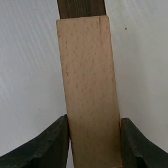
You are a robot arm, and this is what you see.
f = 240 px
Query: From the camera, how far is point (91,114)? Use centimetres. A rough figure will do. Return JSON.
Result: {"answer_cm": 14}
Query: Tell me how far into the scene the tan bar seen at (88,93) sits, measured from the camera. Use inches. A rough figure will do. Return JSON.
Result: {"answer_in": 5}
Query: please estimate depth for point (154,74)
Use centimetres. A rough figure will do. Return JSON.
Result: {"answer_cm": 18}
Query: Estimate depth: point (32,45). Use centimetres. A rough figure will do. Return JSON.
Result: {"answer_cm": 19}
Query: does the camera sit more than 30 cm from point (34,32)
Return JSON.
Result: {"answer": false}
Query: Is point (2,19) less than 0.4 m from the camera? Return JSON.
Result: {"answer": true}
